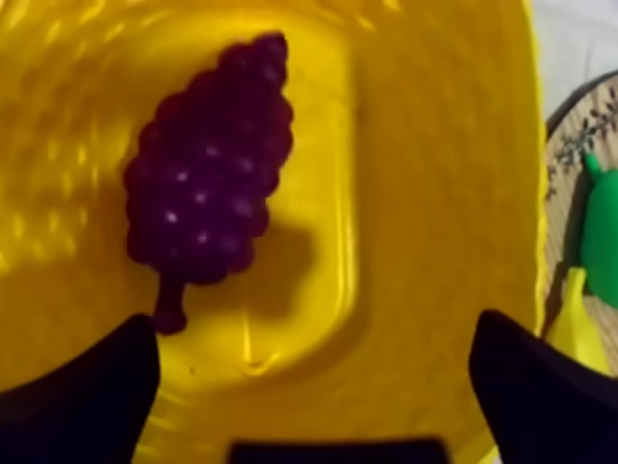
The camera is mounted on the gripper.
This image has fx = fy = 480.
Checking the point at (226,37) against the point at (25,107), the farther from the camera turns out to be the point at (226,37).
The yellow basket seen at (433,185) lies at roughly 20.4 cm from the camera.
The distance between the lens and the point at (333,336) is 25.4 cm.
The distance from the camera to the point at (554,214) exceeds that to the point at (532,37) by 11.9 cm.
